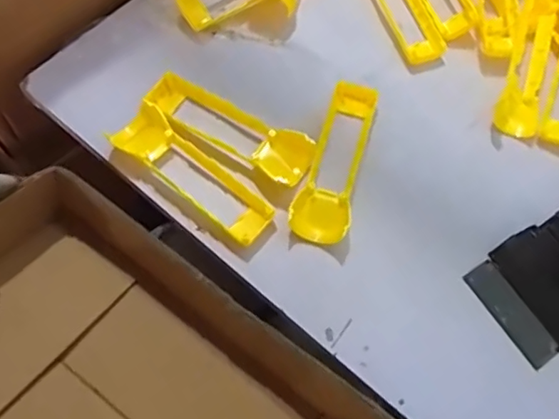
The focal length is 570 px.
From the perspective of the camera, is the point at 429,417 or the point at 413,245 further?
the point at 413,245

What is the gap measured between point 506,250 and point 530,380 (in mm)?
108

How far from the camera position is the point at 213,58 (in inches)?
22.92

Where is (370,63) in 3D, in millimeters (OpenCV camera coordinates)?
(94, -152, 578)

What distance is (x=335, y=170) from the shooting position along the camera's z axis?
55.0cm

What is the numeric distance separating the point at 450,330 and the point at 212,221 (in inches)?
8.71

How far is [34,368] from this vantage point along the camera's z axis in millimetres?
476

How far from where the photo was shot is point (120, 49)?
577 mm

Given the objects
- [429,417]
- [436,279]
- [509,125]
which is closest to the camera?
[429,417]

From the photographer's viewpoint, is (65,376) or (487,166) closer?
(65,376)

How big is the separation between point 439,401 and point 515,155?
245mm

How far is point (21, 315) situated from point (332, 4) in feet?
1.420

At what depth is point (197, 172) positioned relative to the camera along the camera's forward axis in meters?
0.523

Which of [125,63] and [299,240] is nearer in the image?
[299,240]

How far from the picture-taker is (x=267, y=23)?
0.592 meters

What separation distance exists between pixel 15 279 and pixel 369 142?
339mm

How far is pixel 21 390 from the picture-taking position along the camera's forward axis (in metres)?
0.465

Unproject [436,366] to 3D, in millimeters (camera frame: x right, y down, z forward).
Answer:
(128, 128, 468)

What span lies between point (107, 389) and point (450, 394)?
0.925 ft

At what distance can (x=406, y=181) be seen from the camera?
52.7 centimetres

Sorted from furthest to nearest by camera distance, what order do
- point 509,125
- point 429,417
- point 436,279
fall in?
point 509,125
point 436,279
point 429,417

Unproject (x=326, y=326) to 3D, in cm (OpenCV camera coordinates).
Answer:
(3.9, 9.5, 47.1)

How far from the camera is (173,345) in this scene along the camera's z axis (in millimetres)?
509
